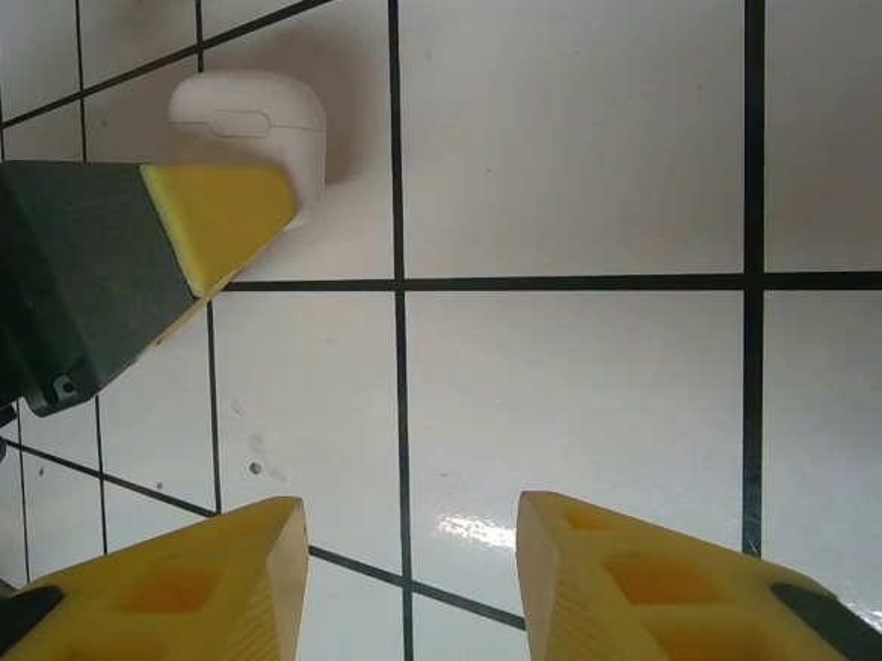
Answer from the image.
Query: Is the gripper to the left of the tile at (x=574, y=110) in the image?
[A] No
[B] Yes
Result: B
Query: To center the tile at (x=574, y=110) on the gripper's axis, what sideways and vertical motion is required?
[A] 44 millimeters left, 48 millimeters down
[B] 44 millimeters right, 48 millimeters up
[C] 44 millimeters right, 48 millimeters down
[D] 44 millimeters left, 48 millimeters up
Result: B
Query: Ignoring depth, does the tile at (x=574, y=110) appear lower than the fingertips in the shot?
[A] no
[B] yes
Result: A
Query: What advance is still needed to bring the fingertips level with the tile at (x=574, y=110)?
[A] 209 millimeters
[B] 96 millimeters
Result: B
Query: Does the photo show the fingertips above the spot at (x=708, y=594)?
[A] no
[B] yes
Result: B
